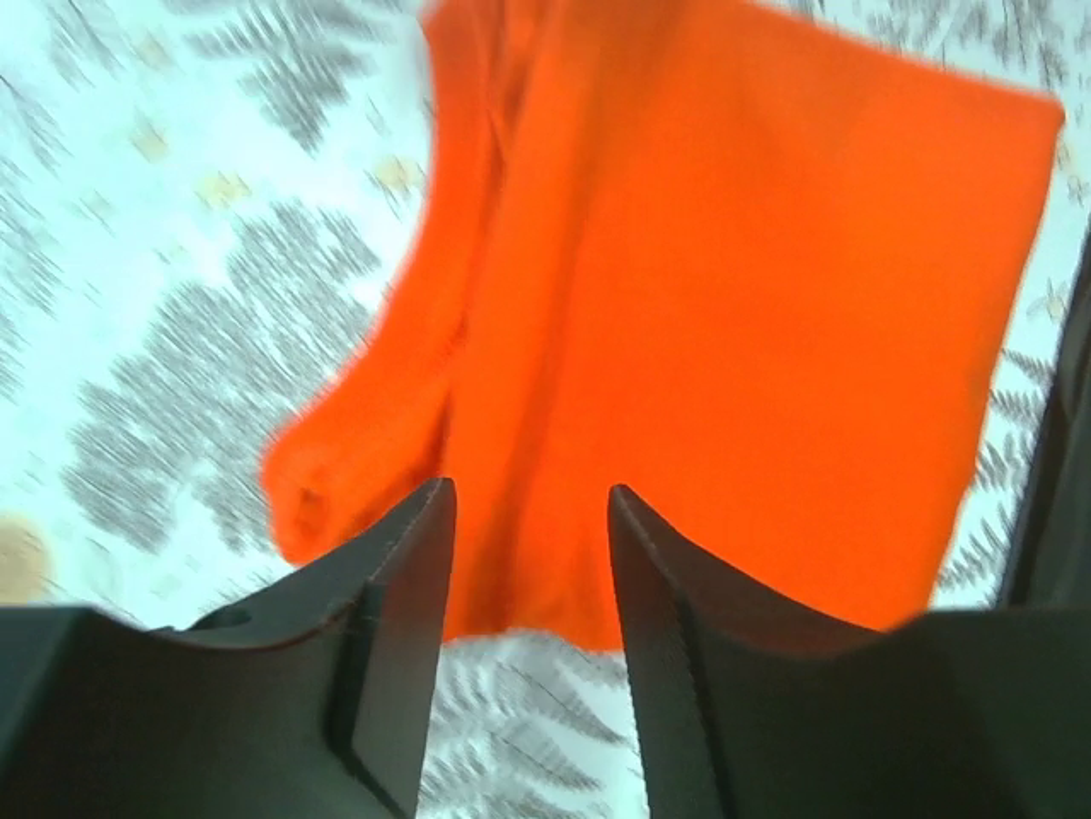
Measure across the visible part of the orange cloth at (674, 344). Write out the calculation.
Physical size ≈ 21.4 cm
Opposite edges: (411, 259), (975, 442)
Size in pixels = √((975 - 411)² + (442 - 259)²) = 593 px
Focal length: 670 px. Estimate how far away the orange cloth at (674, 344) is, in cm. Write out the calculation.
Distance from the camera = focal length × physical size / size in pixels = 670 × 21.4 / 593 = 24.2 cm
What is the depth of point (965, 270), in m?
0.228
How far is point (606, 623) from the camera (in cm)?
21.8
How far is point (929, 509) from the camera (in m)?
0.240
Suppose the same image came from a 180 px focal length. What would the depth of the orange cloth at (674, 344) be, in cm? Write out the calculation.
Distance from the camera = focal length × physical size / size in pixels = 180 × 21.4 / 593 = 6.5 cm
